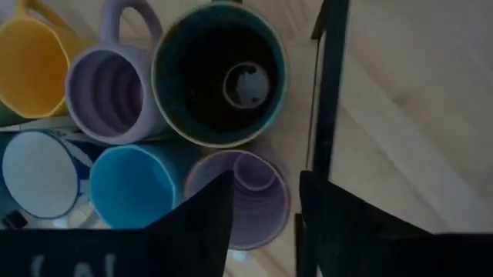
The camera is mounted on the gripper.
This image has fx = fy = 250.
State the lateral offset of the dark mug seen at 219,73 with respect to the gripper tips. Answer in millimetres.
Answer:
42 millimetres to the left
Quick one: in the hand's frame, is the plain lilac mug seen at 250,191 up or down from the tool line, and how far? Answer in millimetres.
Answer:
81 millimetres down
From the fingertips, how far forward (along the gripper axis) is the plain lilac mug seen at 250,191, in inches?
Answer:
5 inches
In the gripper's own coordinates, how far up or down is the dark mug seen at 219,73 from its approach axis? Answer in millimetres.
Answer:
32 millimetres up
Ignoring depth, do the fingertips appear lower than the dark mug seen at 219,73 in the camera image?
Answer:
yes
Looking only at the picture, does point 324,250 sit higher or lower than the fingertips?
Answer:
lower
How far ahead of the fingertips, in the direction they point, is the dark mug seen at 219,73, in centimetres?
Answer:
18 centimetres
